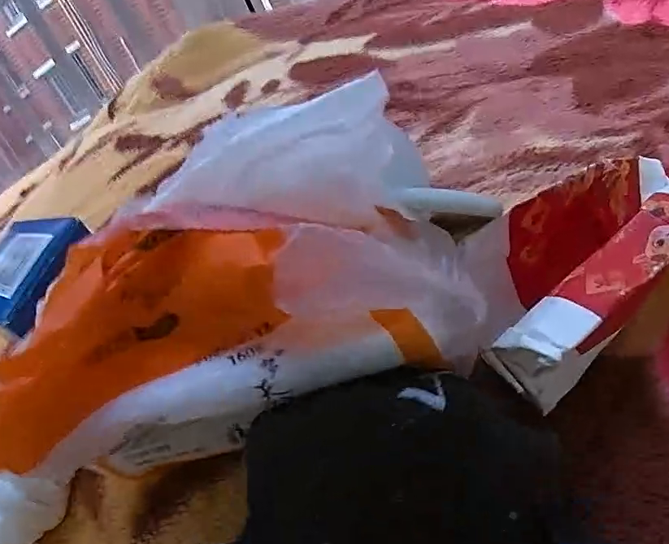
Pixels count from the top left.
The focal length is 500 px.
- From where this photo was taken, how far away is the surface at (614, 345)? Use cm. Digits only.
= 11.8
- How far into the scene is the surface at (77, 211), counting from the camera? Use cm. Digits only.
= 31.9
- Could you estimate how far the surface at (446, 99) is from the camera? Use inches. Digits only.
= 9.2
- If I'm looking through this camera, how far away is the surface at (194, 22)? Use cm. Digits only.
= 40.5
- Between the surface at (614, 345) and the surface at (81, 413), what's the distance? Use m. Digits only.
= 0.131
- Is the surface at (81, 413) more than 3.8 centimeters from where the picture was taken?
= Yes
